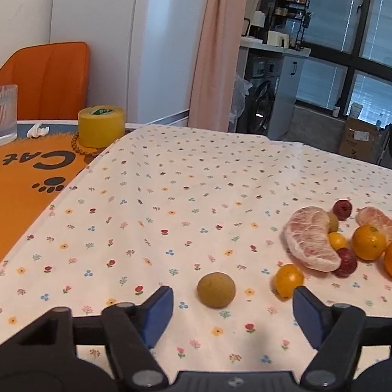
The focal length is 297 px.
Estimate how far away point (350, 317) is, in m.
0.089
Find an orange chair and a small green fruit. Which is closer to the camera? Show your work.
Orange chair: pixel (47, 76), depth ~ 76.7 cm
Small green fruit: pixel (216, 289), depth ~ 18.4 cm
Depths: 18.4 < 76.7
Answer: small green fruit
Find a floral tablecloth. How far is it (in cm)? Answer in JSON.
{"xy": [178, 195], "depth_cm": 28.6}
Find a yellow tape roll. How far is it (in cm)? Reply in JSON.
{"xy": [102, 126], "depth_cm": 35.9}
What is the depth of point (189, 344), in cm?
16.9
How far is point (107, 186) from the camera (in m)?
0.273
